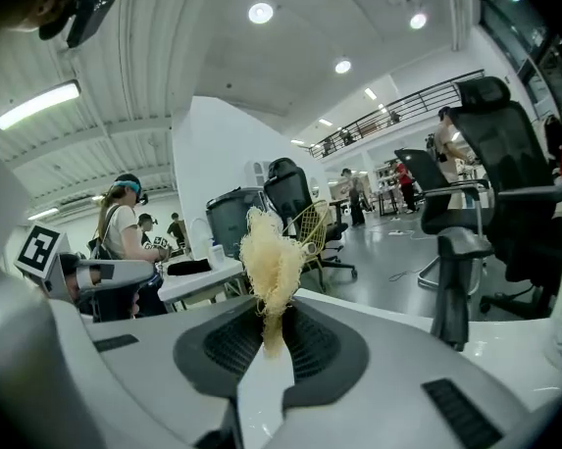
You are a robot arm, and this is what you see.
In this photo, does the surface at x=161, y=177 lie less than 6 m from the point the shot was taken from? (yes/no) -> yes
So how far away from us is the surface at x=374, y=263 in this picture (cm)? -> 135.6
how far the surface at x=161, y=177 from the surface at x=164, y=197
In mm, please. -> 670
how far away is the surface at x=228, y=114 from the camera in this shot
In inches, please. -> 102.8
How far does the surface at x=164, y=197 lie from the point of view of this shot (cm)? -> 368.9
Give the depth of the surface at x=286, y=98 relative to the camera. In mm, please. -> 5044
